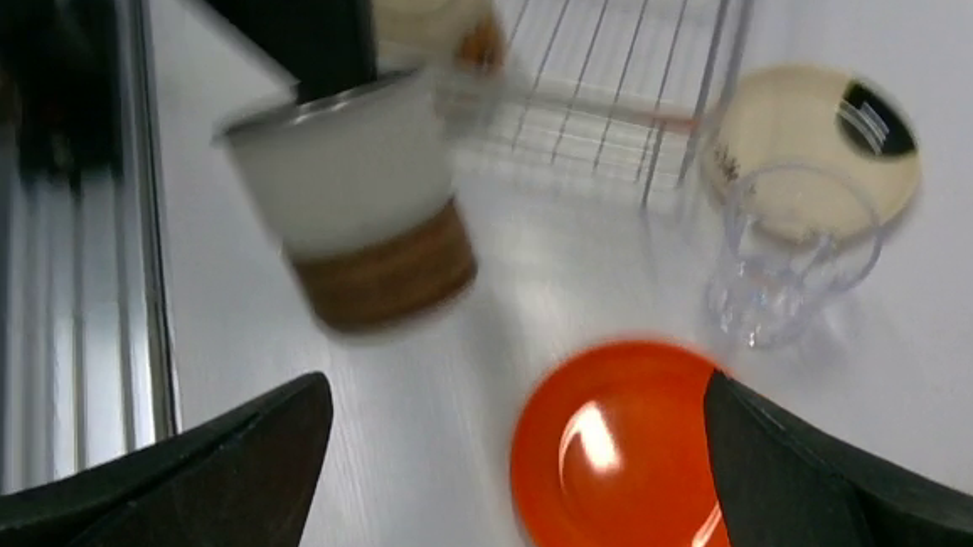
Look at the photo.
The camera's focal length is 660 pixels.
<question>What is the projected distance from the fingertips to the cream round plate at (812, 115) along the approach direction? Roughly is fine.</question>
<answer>0.34 m</answer>
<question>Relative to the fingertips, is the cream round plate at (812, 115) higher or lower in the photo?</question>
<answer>higher</answer>
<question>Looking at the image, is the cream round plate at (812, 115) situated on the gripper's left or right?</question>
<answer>right</answer>
